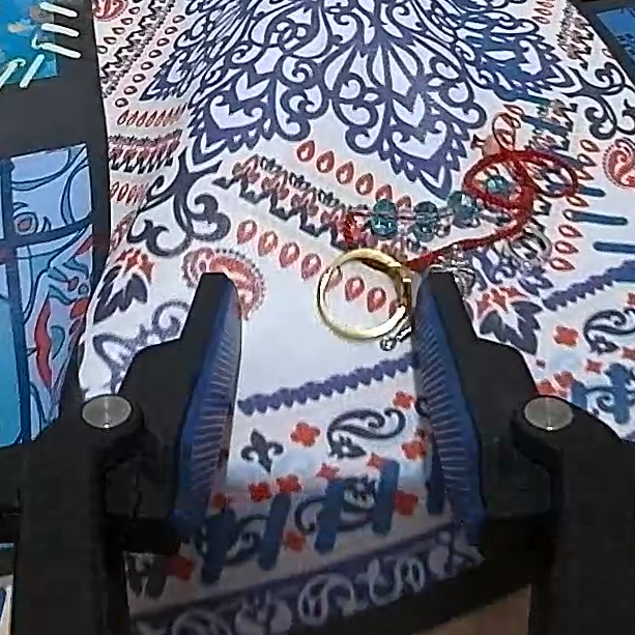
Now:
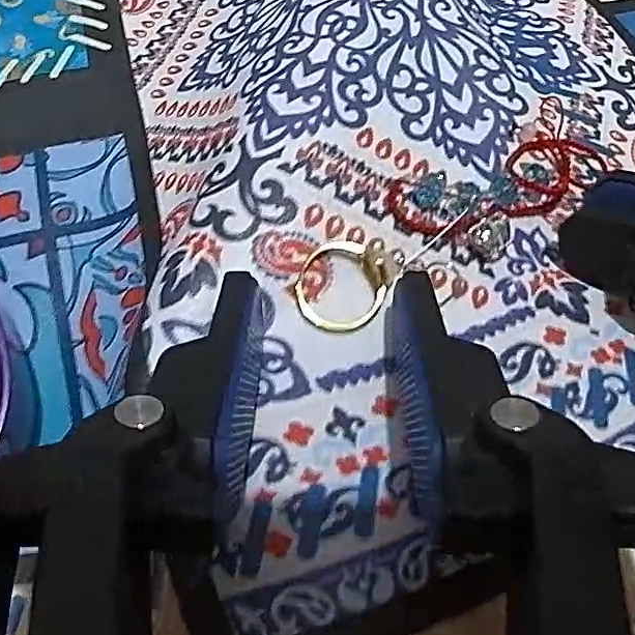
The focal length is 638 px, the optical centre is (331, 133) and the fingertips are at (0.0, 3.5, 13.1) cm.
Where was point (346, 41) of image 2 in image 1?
[294, 50]
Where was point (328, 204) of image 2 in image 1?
[262, 220]
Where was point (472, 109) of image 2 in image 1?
[424, 121]
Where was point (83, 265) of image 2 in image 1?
[40, 275]
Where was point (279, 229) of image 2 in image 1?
[210, 246]
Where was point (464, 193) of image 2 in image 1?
[410, 209]
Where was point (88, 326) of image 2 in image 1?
[41, 335]
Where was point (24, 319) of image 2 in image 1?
out of view
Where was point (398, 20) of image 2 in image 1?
[351, 26]
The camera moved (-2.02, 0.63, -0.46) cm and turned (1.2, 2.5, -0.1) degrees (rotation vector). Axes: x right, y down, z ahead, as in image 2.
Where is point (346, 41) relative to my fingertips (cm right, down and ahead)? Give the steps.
In image 1: (294, 50)
Lens distortion: small
With the camera's turn undone = (294, 50) rotated by (-1.2, -2.5, 0.1) degrees = (266, 63)
Parallax in x = 266 - 346 = -80 px
Pixels from centre = 266 - 331 = -65 px
Depth = (focal length × move right - pixels from centre × move ahead) / parallax = (638 × (-2.02) - (-65) × (-0.46)) / (-80) = (-1288.76 - 29.9) / (-80) = -1318.66 / (-80) = 16.5 cm
Right of the camera = (x - centre x) × depth / focal length = (346 - 331) × 16.5 / 638 = 0.4 cm
Down from the camera = (y - centre y) × depth / focal length = (41 - 133) × 16.5 / 638 = -2.4 cm
From the fingertips = (right, down, depth) - fingertips = (0.4, -2.4, 16.5) - (0.0, 3.5, 13.1) = (0.4, -5.9, 3.4) cm
Between the fingers? no
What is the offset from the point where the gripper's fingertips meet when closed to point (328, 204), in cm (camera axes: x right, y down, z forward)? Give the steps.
In image 1: (262, 220)
Lens distortion: small
With the camera's turn undone = (262, 220) rotated by (-1.2, -2.5, 0.1) degrees = (233, 234)
Parallax in x = 233 - 328 = -95 px
Pixels from centre = 233 - 331 = -98 px
Depth = (focal length × move right - pixels from centre × move ahead) / parallax = (638 × (-2.02) - (-98) × (-0.46)) / (-95) = (-1288.76 - 45.08) / (-95) = -1333.84 / (-95) = 14.0 cm
Right of the camera = (x - centre x) × depth / focal length = (328 - 331) × 14.0 / 638 = -0.1 cm
Down from the camera = (y - centre y) × depth / focal length = (204 - 133) × 14.0 / 638 = 1.6 cm
From the fingertips = (right, down, depth) - fingertips = (-0.1, 1.6, 14.0) - (0.0, 3.5, 13.1) = (-0.1, -1.9, 0.9) cm
Between the fingers? no
